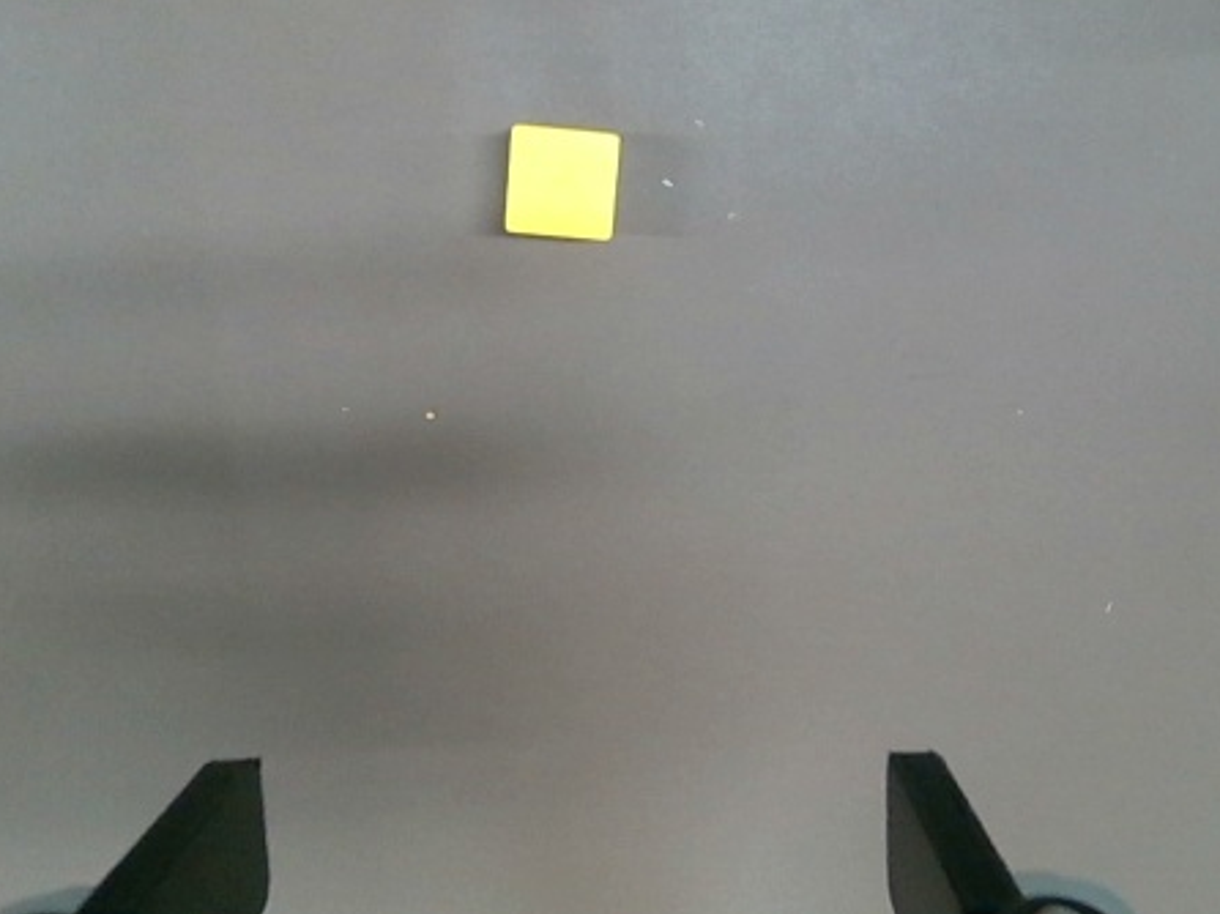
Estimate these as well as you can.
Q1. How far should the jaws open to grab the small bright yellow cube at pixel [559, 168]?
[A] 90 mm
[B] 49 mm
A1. B

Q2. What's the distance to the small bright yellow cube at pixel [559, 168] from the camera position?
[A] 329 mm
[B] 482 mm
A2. B

